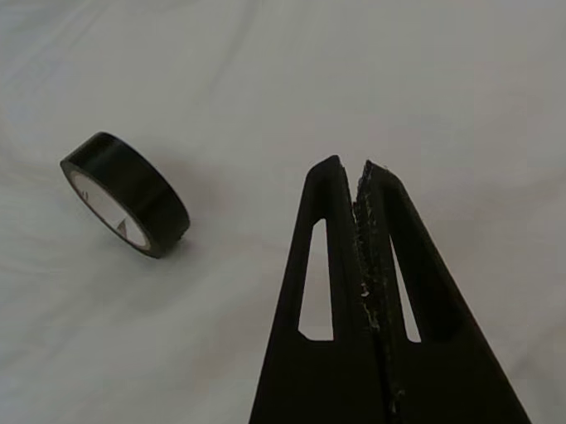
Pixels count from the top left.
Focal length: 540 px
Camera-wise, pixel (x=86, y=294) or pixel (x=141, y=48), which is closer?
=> pixel (x=86, y=294)
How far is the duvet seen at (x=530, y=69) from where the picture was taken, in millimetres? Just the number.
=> 244
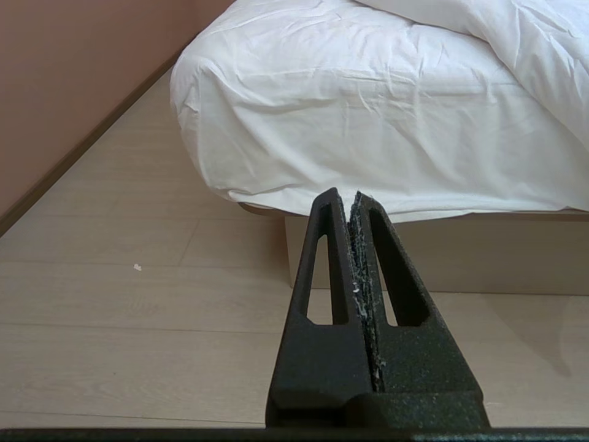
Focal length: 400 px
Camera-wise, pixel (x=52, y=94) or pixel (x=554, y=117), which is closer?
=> pixel (x=554, y=117)
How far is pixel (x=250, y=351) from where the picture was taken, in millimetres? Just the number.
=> 844
